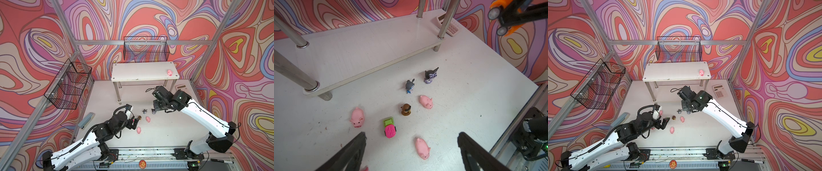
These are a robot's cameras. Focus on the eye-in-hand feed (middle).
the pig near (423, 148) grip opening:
3.1 centimetres
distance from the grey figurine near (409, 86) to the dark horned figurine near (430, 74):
7.8 centimetres
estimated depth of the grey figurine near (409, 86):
30.8 centimetres
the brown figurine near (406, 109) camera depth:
26.5 centimetres
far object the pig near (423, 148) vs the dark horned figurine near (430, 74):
the dark horned figurine
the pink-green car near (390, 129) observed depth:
24.6 centimetres
